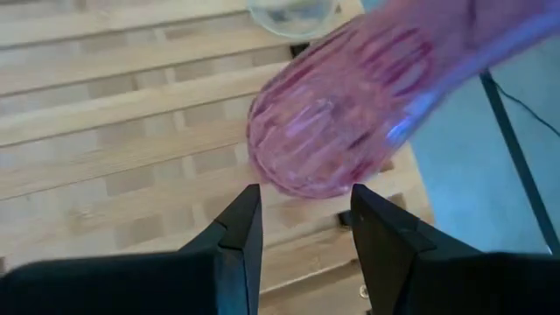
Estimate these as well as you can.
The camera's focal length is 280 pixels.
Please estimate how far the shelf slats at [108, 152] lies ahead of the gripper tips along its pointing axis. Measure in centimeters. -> 4.8 cm
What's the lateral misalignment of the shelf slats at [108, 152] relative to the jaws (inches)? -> Left 4.1 in
